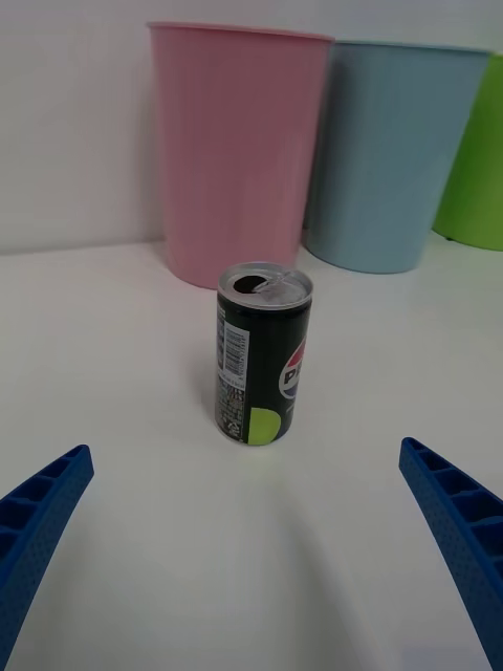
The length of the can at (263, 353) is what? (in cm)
11.4 cm

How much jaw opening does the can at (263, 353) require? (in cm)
5.0 cm

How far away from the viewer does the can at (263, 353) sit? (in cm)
21.9 cm

